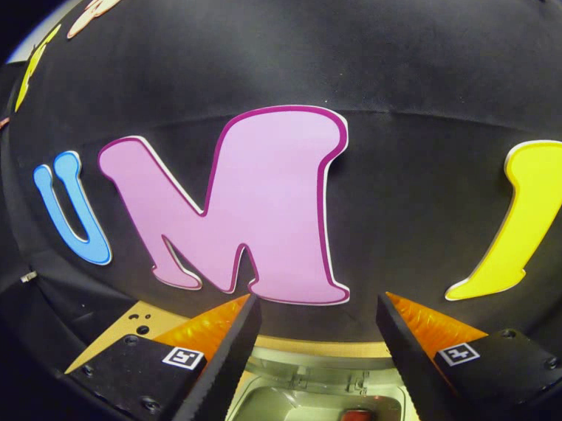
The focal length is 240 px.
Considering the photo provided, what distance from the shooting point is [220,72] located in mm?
181

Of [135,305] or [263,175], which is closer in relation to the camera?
[263,175]

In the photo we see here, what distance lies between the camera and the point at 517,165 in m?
0.14

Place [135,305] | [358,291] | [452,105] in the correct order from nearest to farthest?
[452,105], [358,291], [135,305]

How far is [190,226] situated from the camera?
28.7 centimetres

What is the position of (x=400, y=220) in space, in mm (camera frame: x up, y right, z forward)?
(-13, 120, 219)

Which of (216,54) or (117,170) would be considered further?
(117,170)

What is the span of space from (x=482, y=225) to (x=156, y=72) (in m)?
0.41

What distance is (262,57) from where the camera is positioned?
6.57 inches

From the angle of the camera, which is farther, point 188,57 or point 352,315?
point 352,315

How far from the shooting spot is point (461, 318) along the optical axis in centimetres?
30.9

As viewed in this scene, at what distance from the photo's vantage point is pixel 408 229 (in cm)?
22.3

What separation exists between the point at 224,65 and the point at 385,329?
0.871ft

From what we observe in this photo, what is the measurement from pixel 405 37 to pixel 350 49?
0.168ft

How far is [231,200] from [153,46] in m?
0.23

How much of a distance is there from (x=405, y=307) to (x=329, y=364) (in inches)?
2.43

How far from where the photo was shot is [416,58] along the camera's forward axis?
0.13 meters

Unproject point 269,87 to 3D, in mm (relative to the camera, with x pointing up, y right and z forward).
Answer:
(120, -14, 181)

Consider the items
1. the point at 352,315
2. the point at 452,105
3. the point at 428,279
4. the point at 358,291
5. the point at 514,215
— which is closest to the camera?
the point at 452,105

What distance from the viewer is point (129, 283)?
0.49 metres

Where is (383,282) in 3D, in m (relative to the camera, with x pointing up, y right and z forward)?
(-0.107, 0.129, 0.275)

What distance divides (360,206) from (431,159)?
86 mm

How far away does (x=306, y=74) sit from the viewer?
0.17m
